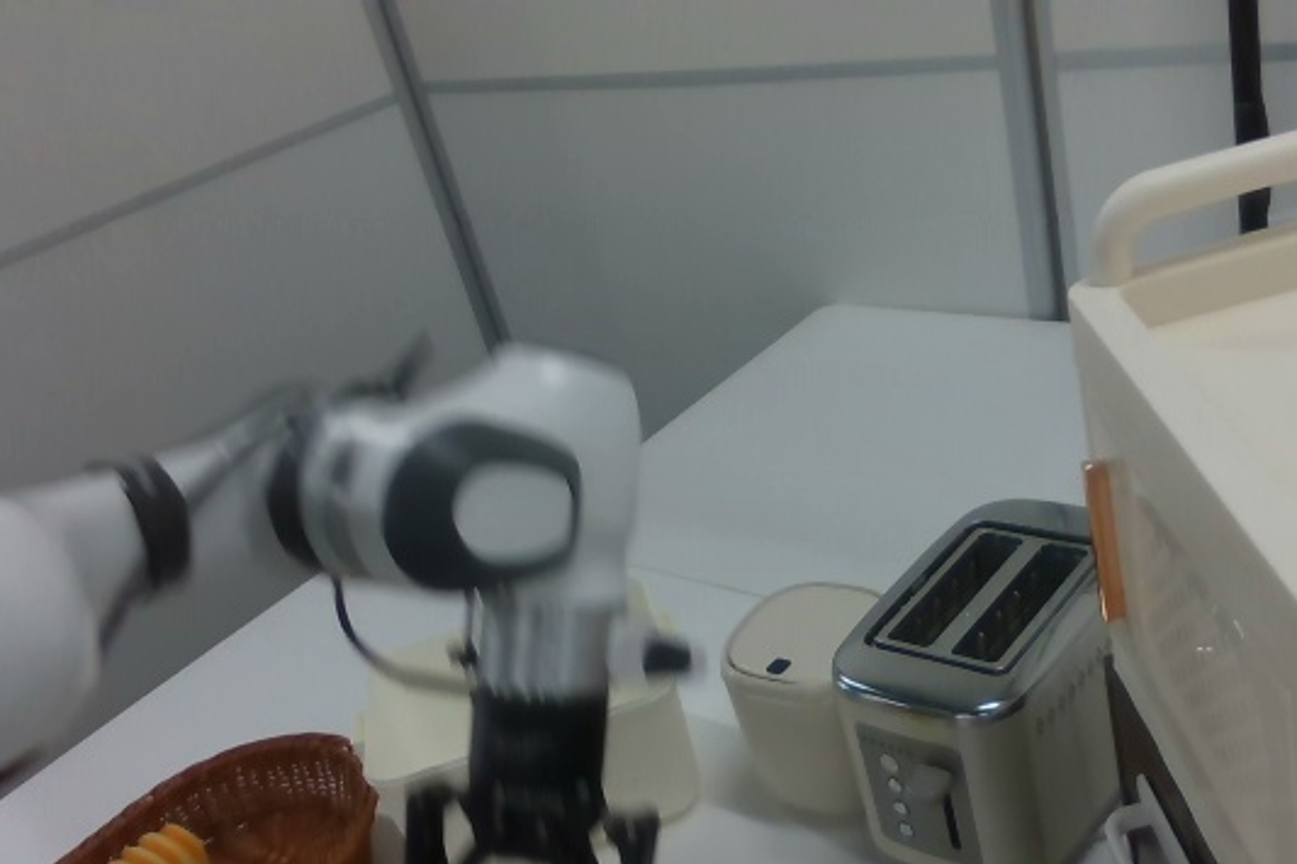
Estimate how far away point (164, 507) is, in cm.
69.5
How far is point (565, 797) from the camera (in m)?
0.81
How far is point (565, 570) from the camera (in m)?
0.77
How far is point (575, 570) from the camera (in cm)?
76.9
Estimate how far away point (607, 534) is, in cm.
77.7
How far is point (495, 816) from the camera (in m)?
0.81
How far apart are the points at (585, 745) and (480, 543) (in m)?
0.15
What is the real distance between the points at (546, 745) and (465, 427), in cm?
18.3
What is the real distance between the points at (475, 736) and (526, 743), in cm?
3.5
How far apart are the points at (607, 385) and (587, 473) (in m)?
0.05
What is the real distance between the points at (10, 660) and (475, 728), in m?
0.30
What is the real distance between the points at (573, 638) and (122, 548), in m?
0.22
